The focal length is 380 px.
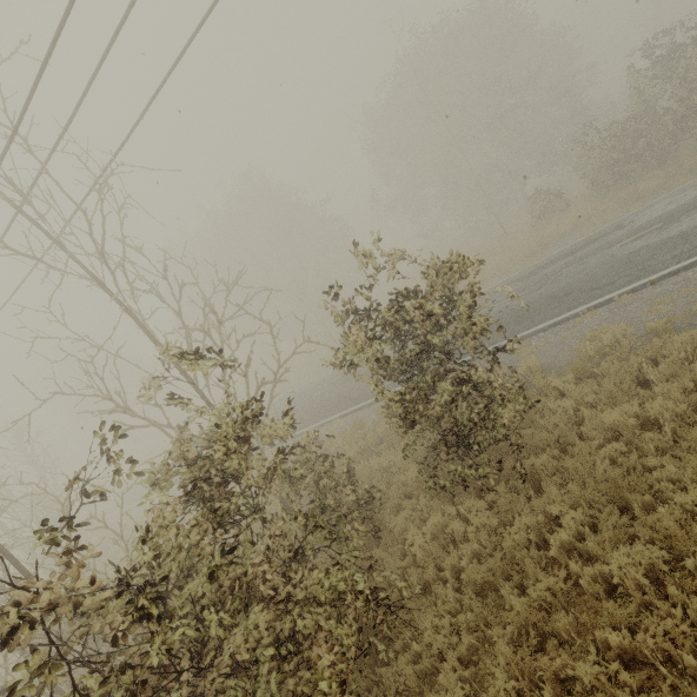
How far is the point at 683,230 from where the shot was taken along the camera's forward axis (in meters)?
12.0

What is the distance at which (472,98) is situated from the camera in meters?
26.9

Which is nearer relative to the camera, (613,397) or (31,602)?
(31,602)

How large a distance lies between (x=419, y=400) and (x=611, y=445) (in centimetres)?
351

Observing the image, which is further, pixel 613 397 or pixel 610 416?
pixel 613 397

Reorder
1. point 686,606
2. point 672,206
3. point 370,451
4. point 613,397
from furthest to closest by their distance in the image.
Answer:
1. point 672,206
2. point 370,451
3. point 613,397
4. point 686,606

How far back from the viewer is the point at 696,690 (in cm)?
396

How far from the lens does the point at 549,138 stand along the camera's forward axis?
3243 centimetres

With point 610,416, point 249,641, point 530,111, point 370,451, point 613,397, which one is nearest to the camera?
point 249,641

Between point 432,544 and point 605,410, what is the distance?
4299 mm

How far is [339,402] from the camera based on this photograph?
58.0ft

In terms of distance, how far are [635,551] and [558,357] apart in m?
6.32

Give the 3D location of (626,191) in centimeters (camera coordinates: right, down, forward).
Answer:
(1292, -726, 1805)

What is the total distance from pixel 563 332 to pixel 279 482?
385 inches

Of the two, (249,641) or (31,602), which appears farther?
(249,641)

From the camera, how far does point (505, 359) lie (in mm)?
12199

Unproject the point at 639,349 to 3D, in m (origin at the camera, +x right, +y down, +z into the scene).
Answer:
(6.29, 0.03, 8.30)

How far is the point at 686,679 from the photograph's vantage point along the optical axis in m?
4.06

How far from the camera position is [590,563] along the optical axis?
5646mm

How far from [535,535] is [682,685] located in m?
2.46

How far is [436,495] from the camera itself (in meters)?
8.68

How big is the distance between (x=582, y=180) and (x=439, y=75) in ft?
40.4

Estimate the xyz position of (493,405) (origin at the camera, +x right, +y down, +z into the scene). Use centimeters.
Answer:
(266, 106, 694)
